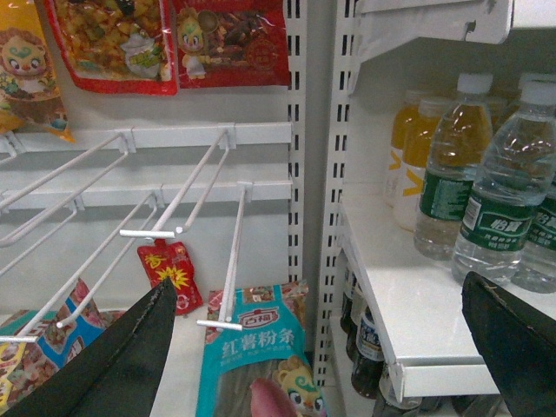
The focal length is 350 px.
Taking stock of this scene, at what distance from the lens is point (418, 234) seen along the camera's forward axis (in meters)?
0.453

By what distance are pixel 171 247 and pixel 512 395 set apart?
605mm

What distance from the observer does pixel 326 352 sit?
80.0 centimetres

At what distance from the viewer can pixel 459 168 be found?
0.379 meters

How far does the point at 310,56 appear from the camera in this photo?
0.511 m

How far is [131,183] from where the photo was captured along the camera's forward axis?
0.560m

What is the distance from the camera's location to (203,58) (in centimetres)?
44.1

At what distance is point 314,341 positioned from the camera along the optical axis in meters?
0.814

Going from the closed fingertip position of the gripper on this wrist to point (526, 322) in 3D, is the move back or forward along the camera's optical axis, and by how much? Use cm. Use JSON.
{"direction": "back", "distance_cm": 2.3}

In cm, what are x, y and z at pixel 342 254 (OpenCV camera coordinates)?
(11.0, 7.5, 67.3)

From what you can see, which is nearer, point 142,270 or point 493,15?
point 493,15

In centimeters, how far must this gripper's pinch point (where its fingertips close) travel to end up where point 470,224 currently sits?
32.5

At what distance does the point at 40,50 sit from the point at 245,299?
0.496 m

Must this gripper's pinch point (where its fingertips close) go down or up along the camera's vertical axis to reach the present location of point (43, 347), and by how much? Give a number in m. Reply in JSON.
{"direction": "down", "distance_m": 0.119}

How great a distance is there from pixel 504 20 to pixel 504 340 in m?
0.160

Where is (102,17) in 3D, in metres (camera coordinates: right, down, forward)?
(-0.218, -0.238, 0.417)

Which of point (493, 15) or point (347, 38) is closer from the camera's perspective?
point (493, 15)

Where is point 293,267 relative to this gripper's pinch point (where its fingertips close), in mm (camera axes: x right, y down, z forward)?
(6, 78, 593)

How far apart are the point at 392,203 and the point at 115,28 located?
1.464 ft

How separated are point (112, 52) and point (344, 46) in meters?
0.309

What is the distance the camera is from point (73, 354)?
0.411 metres

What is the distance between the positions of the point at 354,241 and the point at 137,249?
0.389 meters

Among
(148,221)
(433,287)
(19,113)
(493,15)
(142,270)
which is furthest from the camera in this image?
(142,270)

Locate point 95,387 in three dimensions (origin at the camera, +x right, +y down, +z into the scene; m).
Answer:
(-0.035, 0.031, 0.064)

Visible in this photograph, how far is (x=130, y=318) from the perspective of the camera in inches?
3.19

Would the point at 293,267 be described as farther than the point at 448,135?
Yes

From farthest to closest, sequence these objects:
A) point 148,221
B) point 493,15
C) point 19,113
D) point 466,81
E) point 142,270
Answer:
point 142,270 > point 148,221 > point 19,113 > point 466,81 > point 493,15
